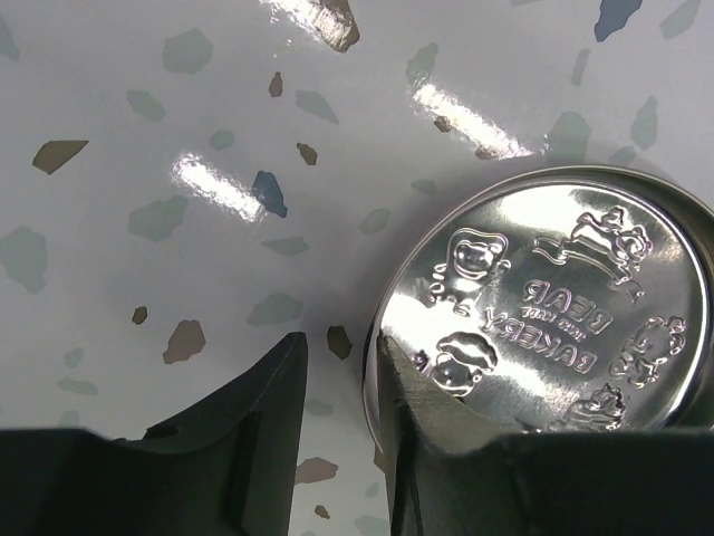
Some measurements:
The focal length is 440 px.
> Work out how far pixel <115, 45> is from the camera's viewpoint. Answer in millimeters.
Estimated at 124 millimeters.
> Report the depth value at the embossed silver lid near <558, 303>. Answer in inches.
6.2 inches from the camera.
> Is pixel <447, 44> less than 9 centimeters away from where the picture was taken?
no
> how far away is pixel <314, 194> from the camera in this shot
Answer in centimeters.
It's roughly 14.0 centimeters from the lens.
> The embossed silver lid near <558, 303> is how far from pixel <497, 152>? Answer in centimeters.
Straight line: 5.9 centimeters.
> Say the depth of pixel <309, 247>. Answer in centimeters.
Depth: 14.6 centimeters.
